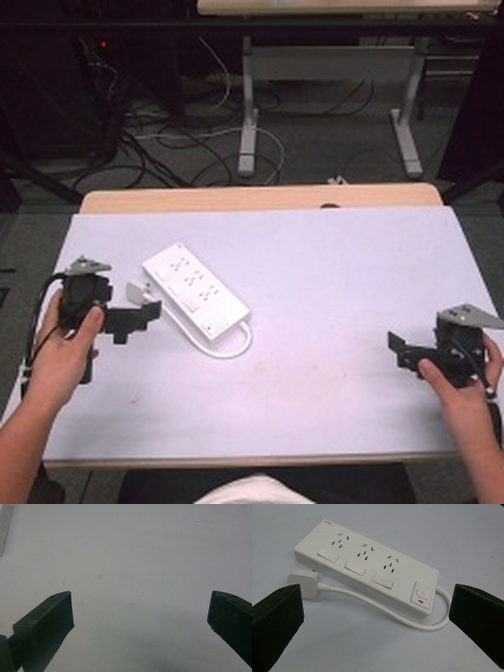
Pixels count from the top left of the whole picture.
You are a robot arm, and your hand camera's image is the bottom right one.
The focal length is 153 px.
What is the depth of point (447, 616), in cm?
22.8
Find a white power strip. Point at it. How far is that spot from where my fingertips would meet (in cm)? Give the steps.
Where the fingertips would meet: pixel (379, 590), depth ≈ 11.2 cm
White power strip: pixel (368, 577), depth ≈ 21.4 cm
Ahead = object depth - fingertip depth = 21.4 - 11.2 = 10.2 cm
Right of the fingertips ≈ -0.7 cm
Down from the fingertips ≈ -1.6 cm
Total distance = √(ahead² + right² + down²) = √(10.2² + (-0.7)² + (-1.6)²) = 10.3 cm
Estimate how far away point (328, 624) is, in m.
0.195
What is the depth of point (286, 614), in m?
0.075
